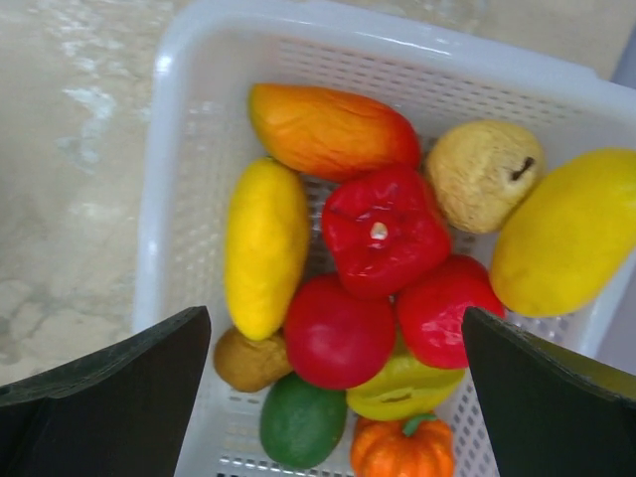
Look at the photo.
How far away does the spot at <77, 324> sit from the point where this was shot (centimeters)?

36.0 centimeters.

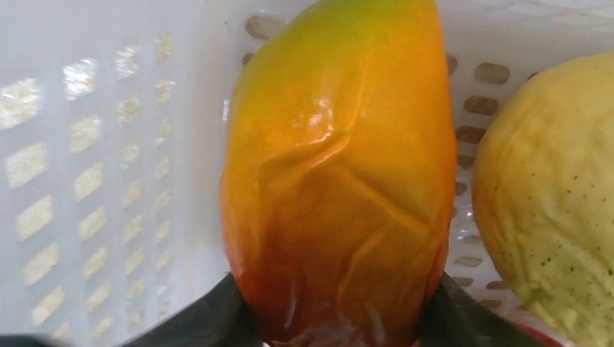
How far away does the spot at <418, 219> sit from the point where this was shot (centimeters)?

8.9 centimeters.

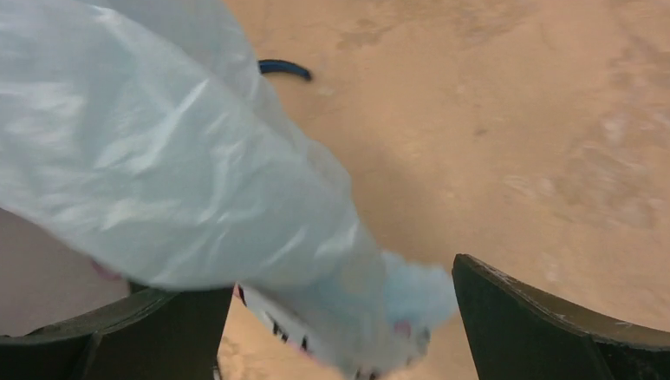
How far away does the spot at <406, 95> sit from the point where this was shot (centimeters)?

40.7 centimeters.

